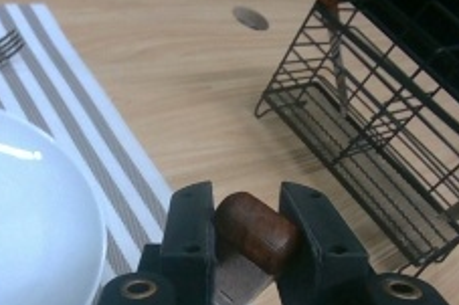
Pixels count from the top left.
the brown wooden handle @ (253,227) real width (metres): 0.011
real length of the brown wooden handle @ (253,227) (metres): 0.018
